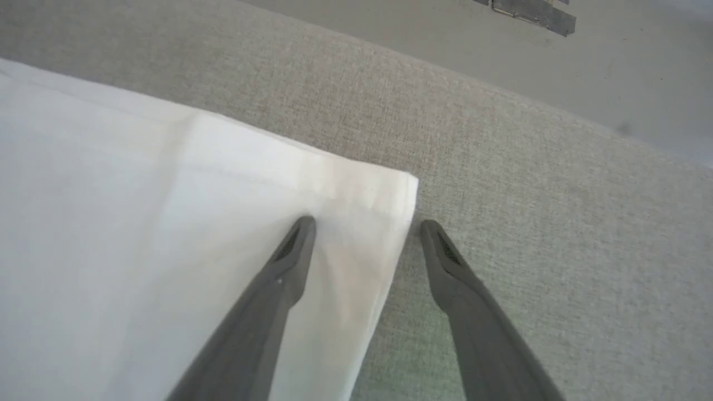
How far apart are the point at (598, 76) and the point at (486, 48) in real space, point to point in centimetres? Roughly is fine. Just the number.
23

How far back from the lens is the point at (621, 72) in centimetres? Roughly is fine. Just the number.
50

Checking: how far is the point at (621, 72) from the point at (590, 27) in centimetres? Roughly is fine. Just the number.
10

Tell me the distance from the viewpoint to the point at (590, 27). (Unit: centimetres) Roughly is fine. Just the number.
50

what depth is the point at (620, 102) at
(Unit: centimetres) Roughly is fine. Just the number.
50

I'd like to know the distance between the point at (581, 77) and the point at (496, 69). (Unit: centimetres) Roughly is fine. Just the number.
17

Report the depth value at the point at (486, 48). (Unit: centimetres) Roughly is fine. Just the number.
49

